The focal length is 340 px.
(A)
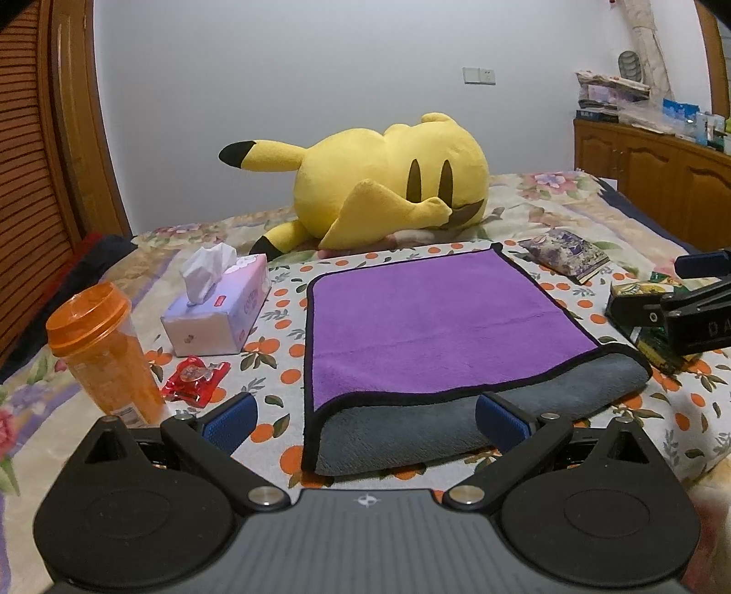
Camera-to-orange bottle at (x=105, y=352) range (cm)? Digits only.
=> 19.8
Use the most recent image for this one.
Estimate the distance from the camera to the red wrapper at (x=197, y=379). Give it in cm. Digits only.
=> 29.9
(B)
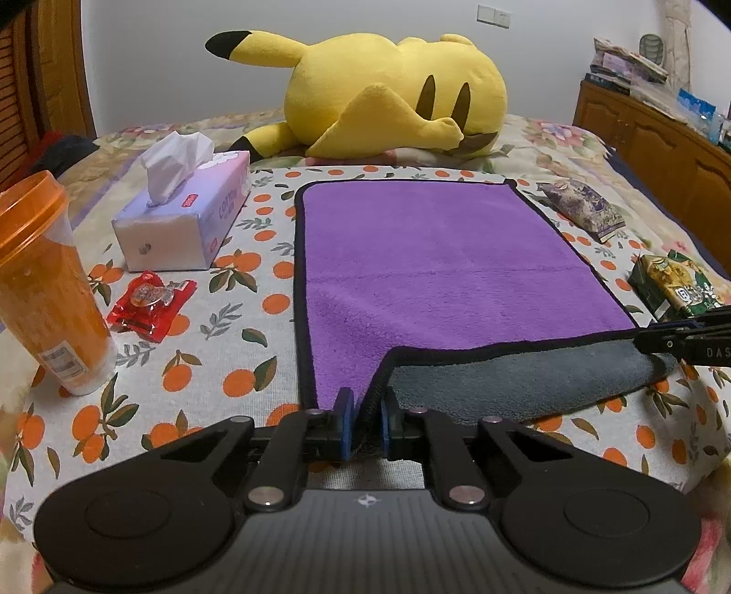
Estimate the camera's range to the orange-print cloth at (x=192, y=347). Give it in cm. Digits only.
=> 20.6
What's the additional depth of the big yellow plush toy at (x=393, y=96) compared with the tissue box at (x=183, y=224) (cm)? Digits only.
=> 14.9
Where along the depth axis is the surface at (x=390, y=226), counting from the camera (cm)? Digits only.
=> 31.9
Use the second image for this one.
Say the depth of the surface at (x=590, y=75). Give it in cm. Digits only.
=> 117.7
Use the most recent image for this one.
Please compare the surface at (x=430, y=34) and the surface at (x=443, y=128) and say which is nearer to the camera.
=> surface at (x=443, y=128)
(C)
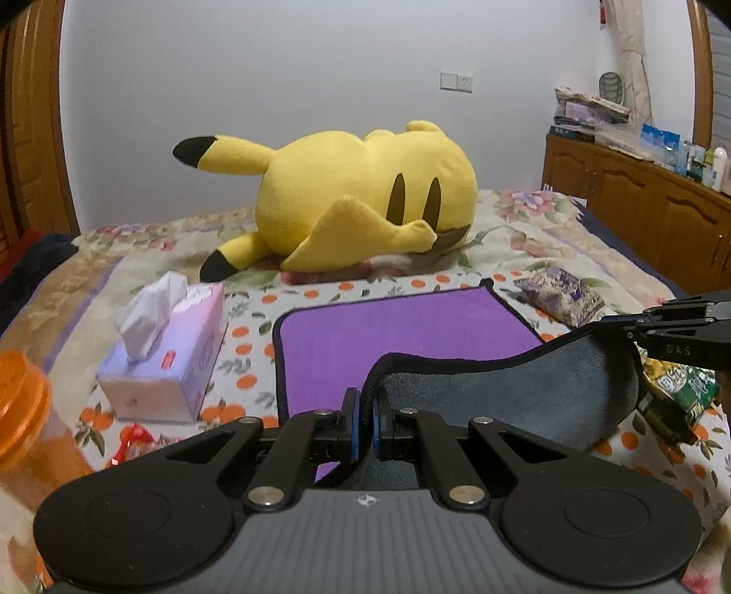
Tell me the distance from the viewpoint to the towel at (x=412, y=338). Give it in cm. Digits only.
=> 36.3
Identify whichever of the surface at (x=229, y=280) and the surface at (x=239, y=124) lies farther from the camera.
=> surface at (x=239, y=124)
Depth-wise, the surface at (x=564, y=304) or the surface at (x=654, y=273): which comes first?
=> surface at (x=564, y=304)
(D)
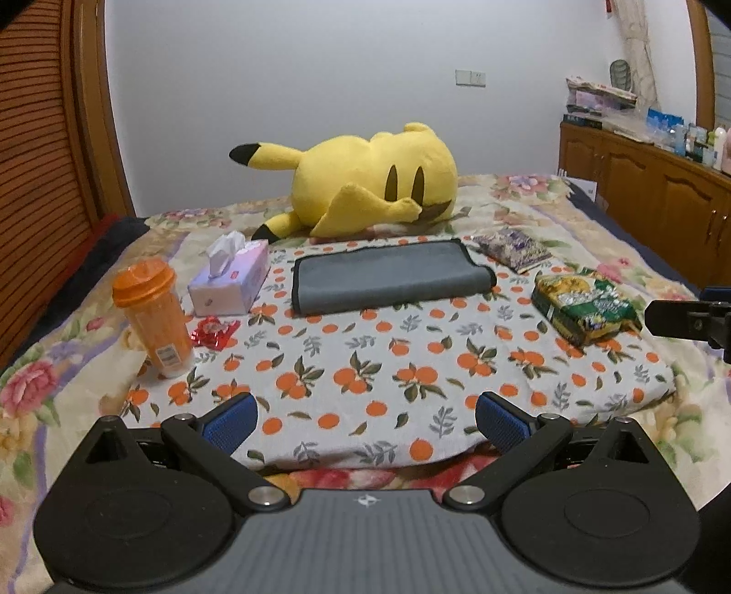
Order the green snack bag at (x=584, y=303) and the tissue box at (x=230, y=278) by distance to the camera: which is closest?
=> green snack bag
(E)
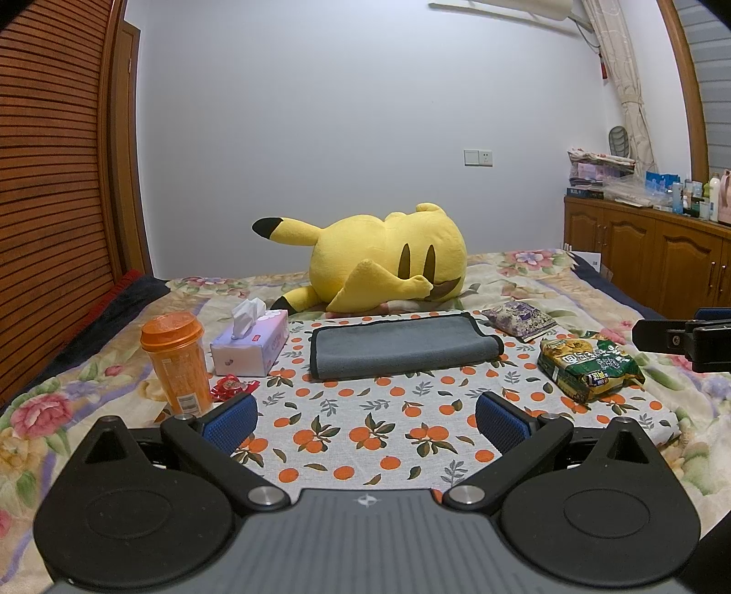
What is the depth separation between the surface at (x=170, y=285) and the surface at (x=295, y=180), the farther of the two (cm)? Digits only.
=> 74.1
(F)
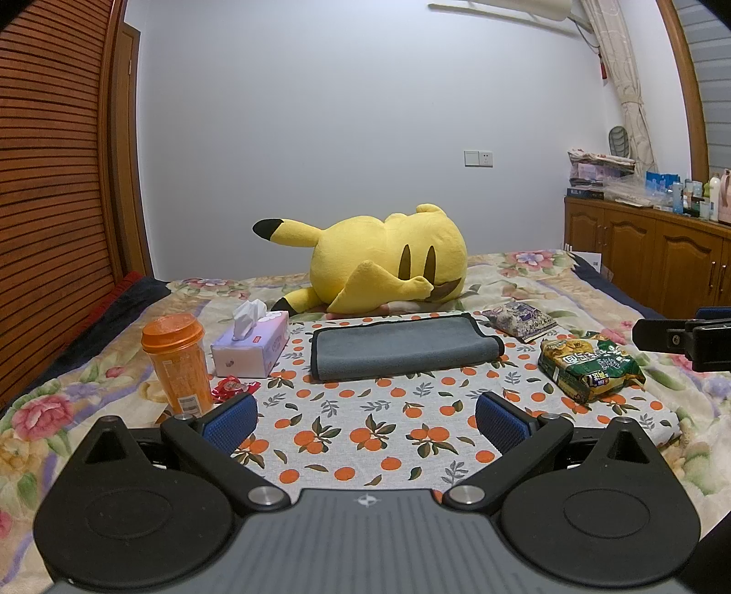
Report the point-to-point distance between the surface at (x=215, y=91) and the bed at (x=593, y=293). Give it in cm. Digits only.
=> 203.7
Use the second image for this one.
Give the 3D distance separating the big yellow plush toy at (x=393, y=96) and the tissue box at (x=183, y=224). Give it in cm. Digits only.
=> 31.8
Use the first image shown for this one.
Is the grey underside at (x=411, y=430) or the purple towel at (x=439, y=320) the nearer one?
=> grey underside
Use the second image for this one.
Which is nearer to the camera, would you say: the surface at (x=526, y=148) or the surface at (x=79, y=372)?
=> surface at (x=79, y=372)
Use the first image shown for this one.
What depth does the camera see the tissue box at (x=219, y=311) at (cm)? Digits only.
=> 32.8
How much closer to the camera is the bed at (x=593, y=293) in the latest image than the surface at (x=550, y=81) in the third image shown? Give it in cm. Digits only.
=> 51.8
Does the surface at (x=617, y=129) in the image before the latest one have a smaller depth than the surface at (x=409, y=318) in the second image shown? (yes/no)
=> No.
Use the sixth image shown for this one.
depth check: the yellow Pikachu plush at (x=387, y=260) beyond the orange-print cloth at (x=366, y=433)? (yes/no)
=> Yes.
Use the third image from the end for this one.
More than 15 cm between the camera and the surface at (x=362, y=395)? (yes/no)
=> Yes.
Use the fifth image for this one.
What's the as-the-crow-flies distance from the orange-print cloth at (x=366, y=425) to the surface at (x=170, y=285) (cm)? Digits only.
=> 88.5
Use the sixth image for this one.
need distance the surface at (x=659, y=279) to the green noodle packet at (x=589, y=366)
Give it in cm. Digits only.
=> 120.0
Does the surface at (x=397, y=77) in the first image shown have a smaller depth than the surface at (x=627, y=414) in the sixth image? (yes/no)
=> No.
